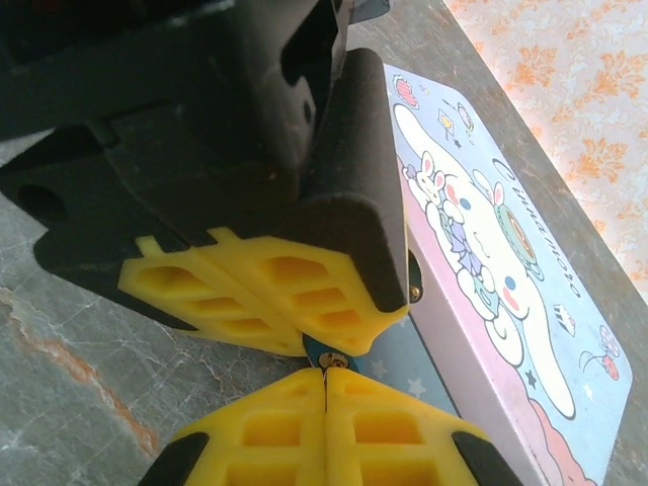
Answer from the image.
The depth at the surface at [275, 424] is 3 in.
Of the surface at [463, 361] and the surface at [603, 205], the camera is closer to the surface at [463, 361].
Looking through the camera, the surface at [345, 216] is about 2 in away.
Of the two, the surface at [390, 419] and the surface at [80, 350], the farther is the surface at [80, 350].
